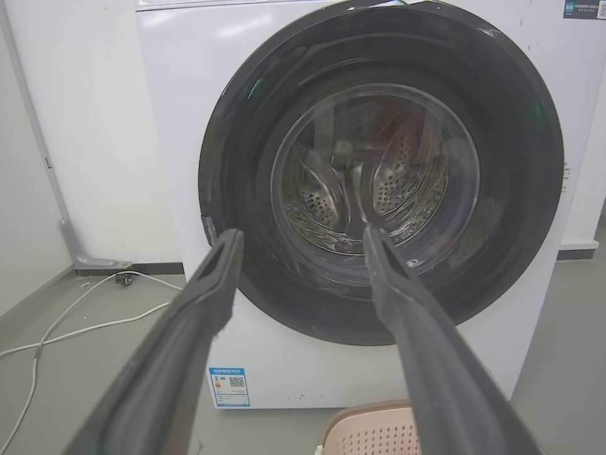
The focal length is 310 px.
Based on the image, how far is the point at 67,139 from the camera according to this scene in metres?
1.016

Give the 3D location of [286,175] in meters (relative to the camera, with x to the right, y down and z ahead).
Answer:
(-0.026, -0.080, 0.476)

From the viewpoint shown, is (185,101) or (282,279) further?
(282,279)

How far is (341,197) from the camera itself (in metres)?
0.508

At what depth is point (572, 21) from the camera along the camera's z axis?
354mm

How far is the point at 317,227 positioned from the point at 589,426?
2.240ft

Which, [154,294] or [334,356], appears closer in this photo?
[334,356]

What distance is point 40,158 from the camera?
40.12 inches

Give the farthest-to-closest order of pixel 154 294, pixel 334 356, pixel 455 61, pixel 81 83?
pixel 154 294
pixel 81 83
pixel 334 356
pixel 455 61

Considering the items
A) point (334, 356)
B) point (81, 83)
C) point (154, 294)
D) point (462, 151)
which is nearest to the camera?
point (462, 151)

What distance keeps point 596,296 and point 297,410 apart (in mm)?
985

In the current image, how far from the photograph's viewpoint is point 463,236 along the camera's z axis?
0.469 metres

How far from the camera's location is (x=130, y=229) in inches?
45.39

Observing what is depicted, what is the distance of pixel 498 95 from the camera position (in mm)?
364

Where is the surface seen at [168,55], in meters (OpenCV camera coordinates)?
(-0.171, -0.218, 0.387)

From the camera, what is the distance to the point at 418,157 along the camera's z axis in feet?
1.546

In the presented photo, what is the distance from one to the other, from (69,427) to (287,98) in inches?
31.92

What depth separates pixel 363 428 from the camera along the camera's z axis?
516 mm

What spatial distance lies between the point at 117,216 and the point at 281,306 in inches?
36.13

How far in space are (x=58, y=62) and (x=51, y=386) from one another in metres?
0.919

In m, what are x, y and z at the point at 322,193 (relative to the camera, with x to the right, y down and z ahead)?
(0.030, -0.056, 0.504)

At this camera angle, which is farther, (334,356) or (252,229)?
(334,356)

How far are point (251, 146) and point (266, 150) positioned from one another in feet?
0.081
